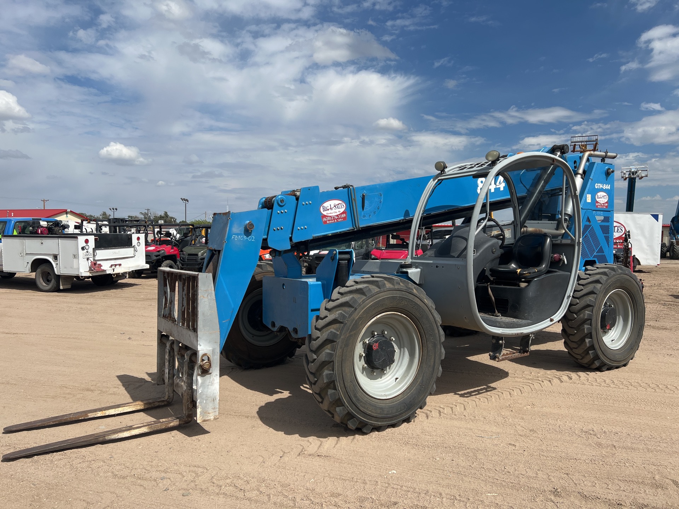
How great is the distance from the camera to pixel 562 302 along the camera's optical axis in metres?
5.55

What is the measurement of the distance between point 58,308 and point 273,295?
844 centimetres

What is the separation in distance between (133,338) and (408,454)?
585 cm

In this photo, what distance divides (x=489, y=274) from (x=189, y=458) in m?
3.82

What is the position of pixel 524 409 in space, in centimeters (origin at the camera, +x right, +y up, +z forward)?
(179, -150, 466)

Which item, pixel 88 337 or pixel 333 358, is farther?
pixel 88 337

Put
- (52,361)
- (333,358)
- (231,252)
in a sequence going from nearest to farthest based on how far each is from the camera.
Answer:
(333,358) < (231,252) < (52,361)

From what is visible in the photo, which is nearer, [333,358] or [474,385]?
[333,358]

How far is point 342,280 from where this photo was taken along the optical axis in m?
4.75

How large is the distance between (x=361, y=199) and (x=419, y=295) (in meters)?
1.40

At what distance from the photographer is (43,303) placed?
39.2 feet

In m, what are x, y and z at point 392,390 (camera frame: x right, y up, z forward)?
(0.47, -1.21, 4.28)

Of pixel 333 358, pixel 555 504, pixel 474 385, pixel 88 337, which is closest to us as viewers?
pixel 555 504

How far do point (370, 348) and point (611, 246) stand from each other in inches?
178

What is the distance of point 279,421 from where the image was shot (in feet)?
14.5

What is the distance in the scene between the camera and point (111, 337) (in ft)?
26.6

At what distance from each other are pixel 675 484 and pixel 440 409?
6.25 ft

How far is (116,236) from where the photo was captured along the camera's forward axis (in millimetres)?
15320

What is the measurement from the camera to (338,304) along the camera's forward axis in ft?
12.9

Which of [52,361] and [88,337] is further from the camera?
[88,337]

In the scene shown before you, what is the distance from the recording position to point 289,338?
5.81m

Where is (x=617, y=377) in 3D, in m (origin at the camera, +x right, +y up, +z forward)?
(3.29, -1.46, 5.69)

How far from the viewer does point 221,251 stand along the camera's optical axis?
15.0 ft
